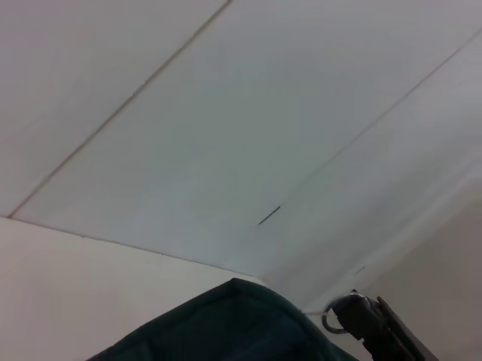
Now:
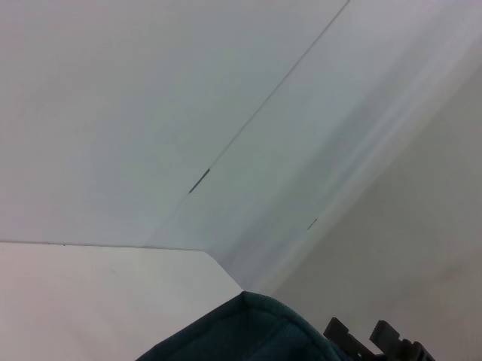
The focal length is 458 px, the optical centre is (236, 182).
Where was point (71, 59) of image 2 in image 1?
[201, 115]
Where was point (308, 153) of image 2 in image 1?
[367, 204]
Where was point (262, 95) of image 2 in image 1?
[335, 151]
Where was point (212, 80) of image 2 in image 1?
[297, 136]
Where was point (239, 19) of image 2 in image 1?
[328, 92]
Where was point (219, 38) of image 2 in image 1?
[309, 105]
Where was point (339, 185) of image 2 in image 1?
[392, 237]
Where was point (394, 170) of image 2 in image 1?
[449, 230]
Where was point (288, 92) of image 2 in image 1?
[358, 150]
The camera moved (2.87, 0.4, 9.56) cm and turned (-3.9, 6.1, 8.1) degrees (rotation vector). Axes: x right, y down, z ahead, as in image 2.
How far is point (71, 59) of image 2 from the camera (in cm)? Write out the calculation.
Match in image 1: (201, 115)
Lens distortion: small
Without the rotation = (201, 115) rotated by (3.9, -6.1, -8.1) degrees = (139, 91)
Shift in x = 139 - 71 = 68 px
Pixels from centre = 139 - 236 = -97 px
Depth = (focal length × move right - pixels from centre × move ahead) / shift = (458 × 2.87 - (-97) × 9.56) / 68 = (1314.46 - (-927.32)) / 68 = 2241.78 / 68 = 33.0 cm
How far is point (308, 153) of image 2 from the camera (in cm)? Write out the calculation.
Match in image 1: (367, 204)
Lens distortion: small
Without the rotation = (367, 204) rotated by (3.9, -6.1, -8.1) degrees = (315, 158)
Shift in x = 315 - 308 = 7 px, too small to triangulate
Depth ≈ 85.2 cm
